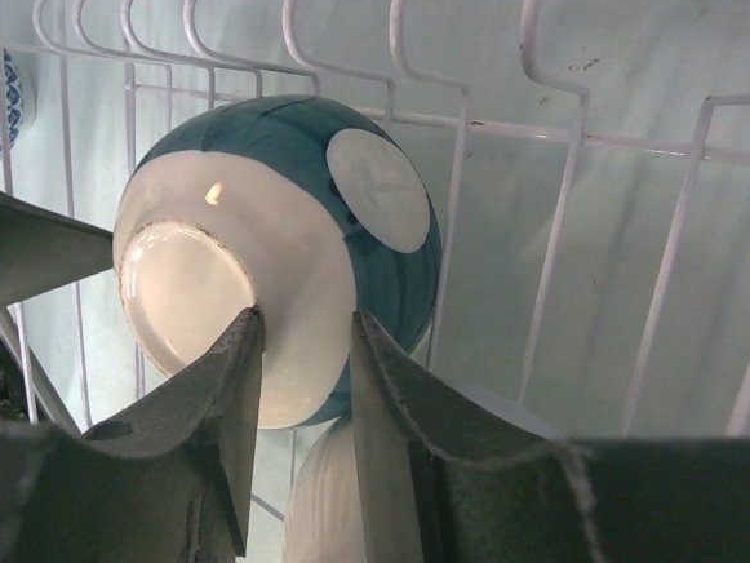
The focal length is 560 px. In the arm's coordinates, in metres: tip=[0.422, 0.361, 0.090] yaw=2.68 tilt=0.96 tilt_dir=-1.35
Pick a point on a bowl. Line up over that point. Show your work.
Bowl: pixel (275, 211)
Spot straight below the gripper: (307, 316)
Error right in the image ≈ -0.008 m
Error up in the image ≈ 0.028 m
Image right, in the arm's axes = (cos(yaw), sin(yaw)) = (cos(2.68), sin(2.68)) = (-0.895, 0.445)
Image up, in the arm's axes = (-sin(yaw), cos(yaw)) = (-0.445, -0.895)
Move = error right × image right + error up × image up = -0.008 × (-0.895, 0.445) + 0.028 × (-0.445, -0.895) = (-0.005, -0.029) m
Target = tip + move = (0.422, 0.361) + (-0.005, -0.029) = (0.417, 0.332) m
Distance to move = √((-0.005)² + (-0.029)²) = 0.029 m
Already lined up (within 0.02 m)? 0.029 ≥ 0.02, so no
